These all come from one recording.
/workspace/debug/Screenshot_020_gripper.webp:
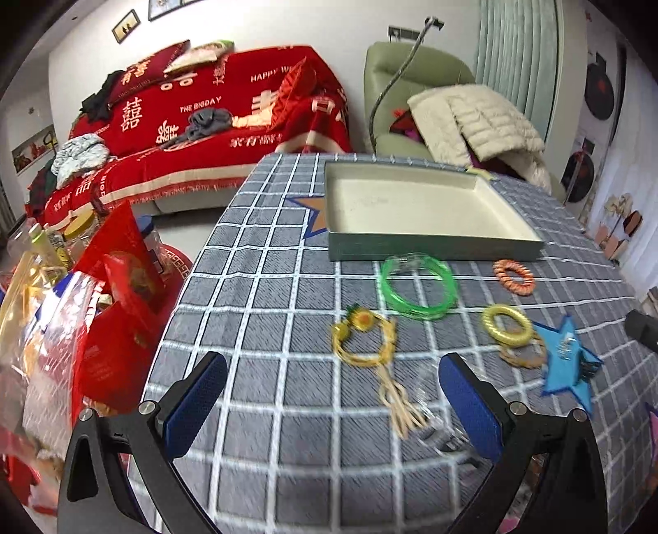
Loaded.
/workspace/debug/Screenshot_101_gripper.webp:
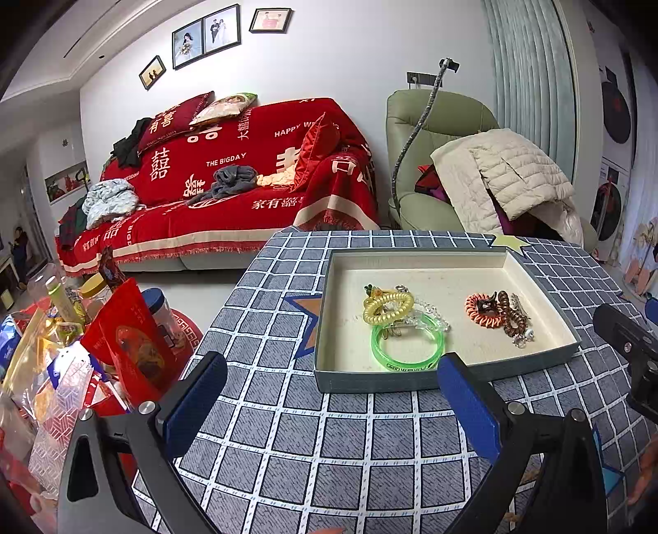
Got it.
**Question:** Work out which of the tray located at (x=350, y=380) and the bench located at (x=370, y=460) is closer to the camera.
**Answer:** The bench

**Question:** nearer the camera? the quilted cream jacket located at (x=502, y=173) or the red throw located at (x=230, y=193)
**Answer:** The quilted cream jacket

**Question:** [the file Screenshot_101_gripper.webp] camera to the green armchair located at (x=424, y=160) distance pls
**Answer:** 107.7cm

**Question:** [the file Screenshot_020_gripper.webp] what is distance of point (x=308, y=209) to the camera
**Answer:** 33.4cm

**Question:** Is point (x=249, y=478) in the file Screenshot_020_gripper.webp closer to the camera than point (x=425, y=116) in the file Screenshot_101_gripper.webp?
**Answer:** Yes

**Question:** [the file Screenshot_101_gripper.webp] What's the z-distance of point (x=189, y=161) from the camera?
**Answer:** 147.4cm

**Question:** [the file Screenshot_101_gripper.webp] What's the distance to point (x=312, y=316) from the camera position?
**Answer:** 30.2cm

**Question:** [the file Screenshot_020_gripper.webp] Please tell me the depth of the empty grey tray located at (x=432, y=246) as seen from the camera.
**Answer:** 24.9cm

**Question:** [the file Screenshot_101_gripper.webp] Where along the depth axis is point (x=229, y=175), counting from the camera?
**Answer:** 121.9cm

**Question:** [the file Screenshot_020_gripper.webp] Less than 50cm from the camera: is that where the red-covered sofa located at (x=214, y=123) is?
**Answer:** No

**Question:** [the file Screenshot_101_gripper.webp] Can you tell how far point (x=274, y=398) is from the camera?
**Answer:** 21.2cm

